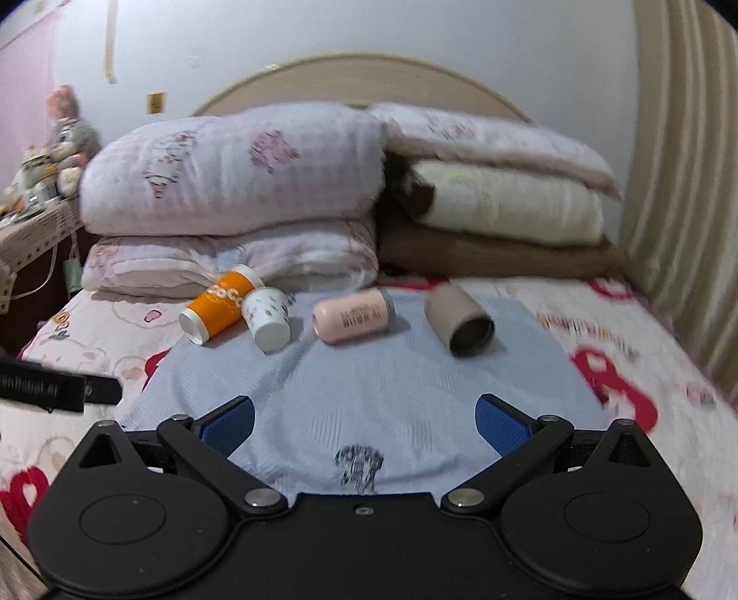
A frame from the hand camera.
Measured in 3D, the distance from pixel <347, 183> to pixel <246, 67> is eighty-two centimetres.
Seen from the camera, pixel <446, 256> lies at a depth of seventy-two centimetres.
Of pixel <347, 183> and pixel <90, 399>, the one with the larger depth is pixel <347, 183>.
